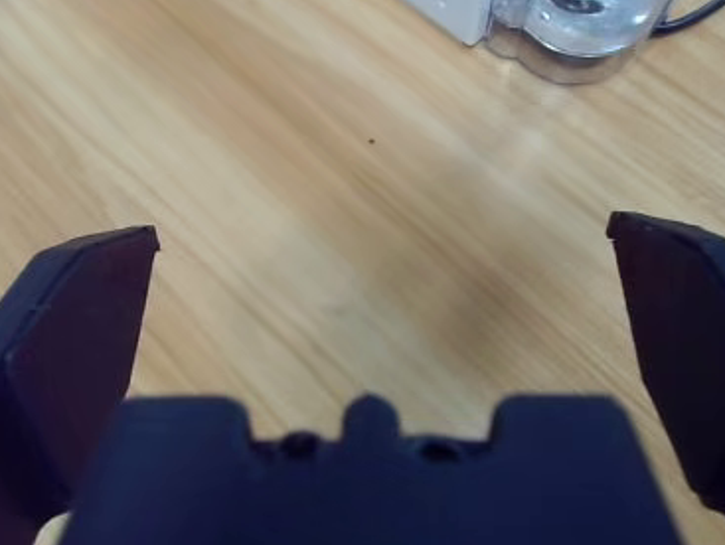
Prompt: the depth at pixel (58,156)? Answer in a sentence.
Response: In camera coordinates, pixel (58,156) has a depth of 31.7 cm.

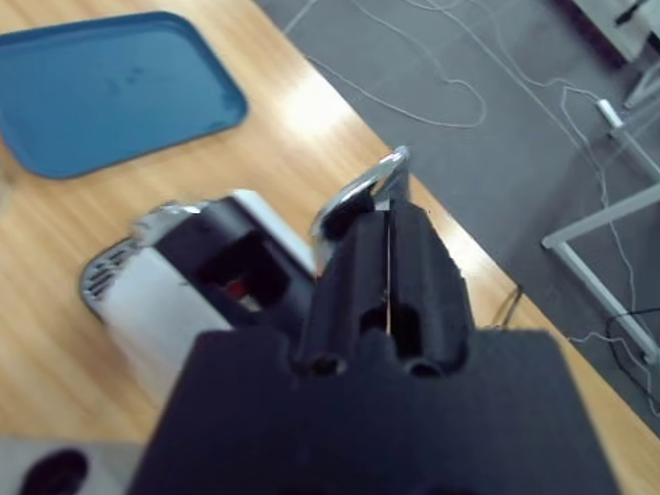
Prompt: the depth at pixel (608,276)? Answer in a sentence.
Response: In camera coordinates, pixel (608,276) has a depth of 189.8 cm.

